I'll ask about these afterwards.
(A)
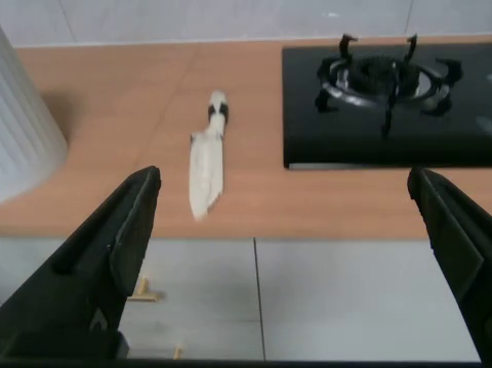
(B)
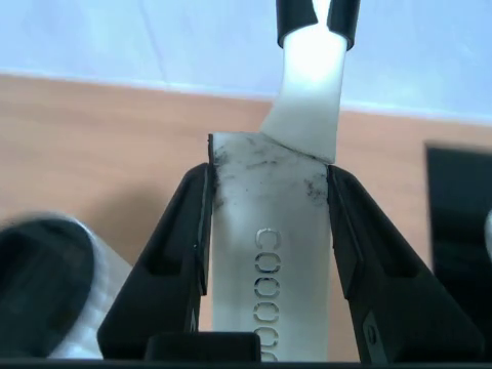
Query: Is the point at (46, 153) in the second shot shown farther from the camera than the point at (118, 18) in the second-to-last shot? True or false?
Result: false
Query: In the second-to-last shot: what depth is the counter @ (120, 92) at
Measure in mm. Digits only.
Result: 601
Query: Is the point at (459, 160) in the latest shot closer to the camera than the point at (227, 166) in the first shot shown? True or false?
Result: false
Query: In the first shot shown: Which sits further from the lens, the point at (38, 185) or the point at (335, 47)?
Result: point at (335, 47)
